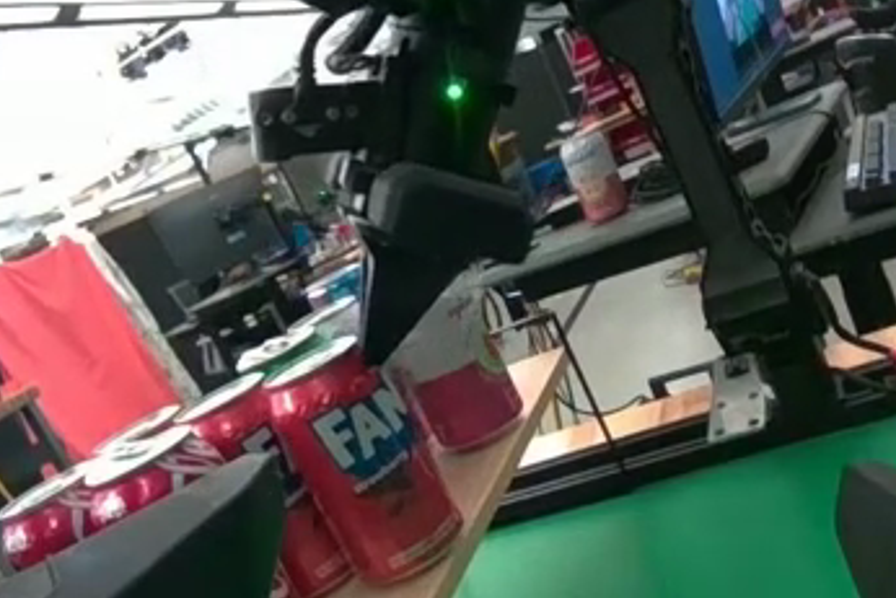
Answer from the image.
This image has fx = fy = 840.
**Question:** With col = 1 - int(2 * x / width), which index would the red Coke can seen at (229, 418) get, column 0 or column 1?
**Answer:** column 1

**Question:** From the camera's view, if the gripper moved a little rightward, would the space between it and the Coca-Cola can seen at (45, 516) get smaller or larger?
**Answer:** larger

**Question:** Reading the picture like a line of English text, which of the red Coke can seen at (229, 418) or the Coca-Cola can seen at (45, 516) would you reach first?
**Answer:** the Coca-Cola can

